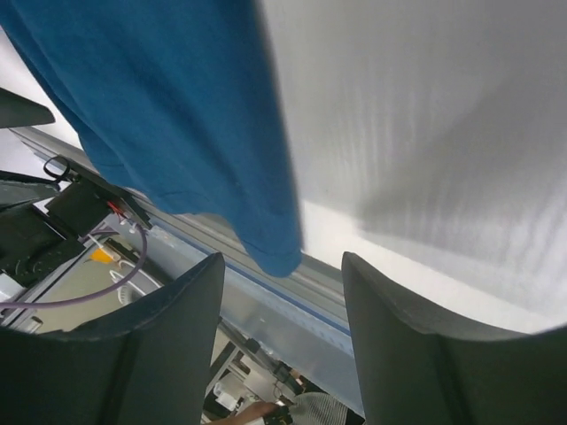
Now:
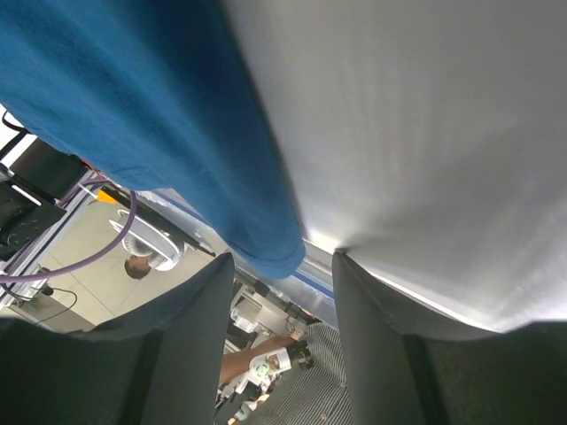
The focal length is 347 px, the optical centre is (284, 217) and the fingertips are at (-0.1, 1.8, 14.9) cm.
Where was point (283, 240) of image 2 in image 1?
[288, 235]
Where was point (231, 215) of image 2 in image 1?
[250, 218]
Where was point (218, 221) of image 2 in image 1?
[240, 226]
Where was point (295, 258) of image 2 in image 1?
[294, 258]
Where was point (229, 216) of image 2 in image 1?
[248, 219]
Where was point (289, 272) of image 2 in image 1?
[289, 269]
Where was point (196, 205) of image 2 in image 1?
[223, 218]
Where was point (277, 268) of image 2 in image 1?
[281, 263]
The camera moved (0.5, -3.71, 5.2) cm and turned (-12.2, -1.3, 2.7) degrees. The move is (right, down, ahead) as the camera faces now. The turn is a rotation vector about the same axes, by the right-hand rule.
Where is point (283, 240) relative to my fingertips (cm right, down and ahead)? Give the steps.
In image 1: (288, 235)
Lens distortion: small
With the camera's turn undone = (288, 235) rotated by (12.2, 1.3, -2.7) degrees = (295, 160)
Shift in y = 160 - 240 = -80 px
Pixels from centre = 160 - 217 = -57 px
Depth = (focal length * move down - pixels from centre * move ahead) / shift = (347 * (-3.71) - (-57) * 5.2) / (-80) = (-1287.37 - (-296.4)) / (-80) = -990.97 / (-80) = 12.4 cm
Right of the camera = (x - centre x) * depth / focal length = (283 - 284) * 12.4 / 347 = 0.0 cm
Down from the camera = (y - centre y) * depth / focal length = (240 - 217) * 12.4 / 347 = 0.8 cm
Offset = (right, down, depth) - fingertips = (0.0, 0.8, 12.4) - (-0.1, 1.8, 14.9) = (0.1, -1.0, -2.5) cm
Between the fingers? no
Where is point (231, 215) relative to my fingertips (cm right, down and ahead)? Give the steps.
In image 1: (250, 218)
Lens distortion: small
With the camera's turn undone = (250, 218) rotated by (12.2, 1.3, -2.7) degrees = (256, 145)
Shift in y = 145 - 215 = -70 px
Pixels from centre = 145 - 217 = -72 px
Depth = (focal length * move down - pixels from centre * move ahead) / shift = (347 * (-3.71) - (-72) * 5.2) / (-70) = (-1287.37 - (-374.4)) / (-70) = -912.97 / (-70) = 13.0 cm
Right of the camera = (x - centre x) * depth / focal length = (231 - 284) * 13.0 / 347 = -2.0 cm
Down from the camera = (y - centre y) * depth / focal length = (215 - 217) * 13.0 / 347 = -0.1 cm
Offset = (right, down, depth) - fingertips = (-2.0, -0.1, 13.0) - (-0.1, 1.8, 14.9) = (-1.9, -1.9, -1.9) cm
Between the fingers? no
